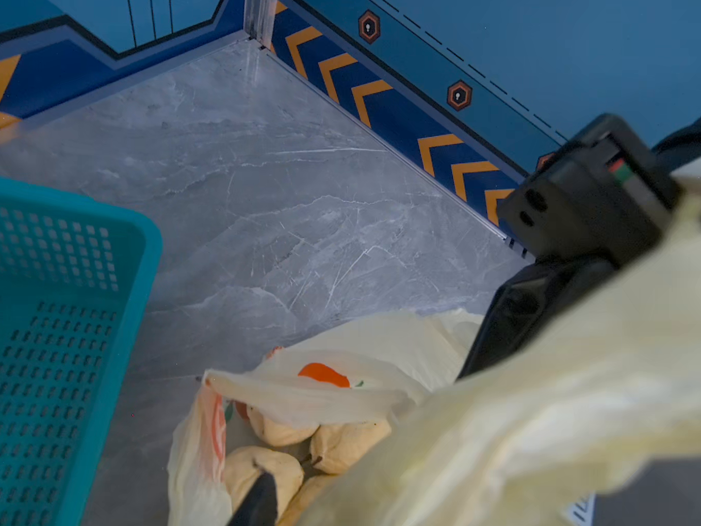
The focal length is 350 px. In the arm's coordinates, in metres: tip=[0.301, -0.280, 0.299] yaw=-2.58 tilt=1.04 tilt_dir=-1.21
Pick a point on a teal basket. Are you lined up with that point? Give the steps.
Teal basket: at (9, 272)
Spot straight below the gripper: (247, 509)
Offset right in the image ≈ -0.252 m
Offset up in the image ≈ 0.183 m
Image right, in the arm's axes = (cos(yaw), sin(yaw)) = (cos(-2.58), sin(-2.58)) = (-0.846, -0.533)
Image up, in the arm's axes = (-sin(yaw), cos(yaw)) = (0.533, -0.846)
Move = offset right × image right + offset up × image up = -0.252 × (-0.846, -0.533) + 0.183 × (0.533, -0.846) = (0.311, -0.021) m
Target = tip + move = (0.301, -0.280) + (0.311, -0.021) = (0.612, -0.301) m
Distance to move = √(0.311² + (-0.021)²) = 0.312 m
Lined up (within 0.02 m)? 0.312 ≥ 0.02, so no
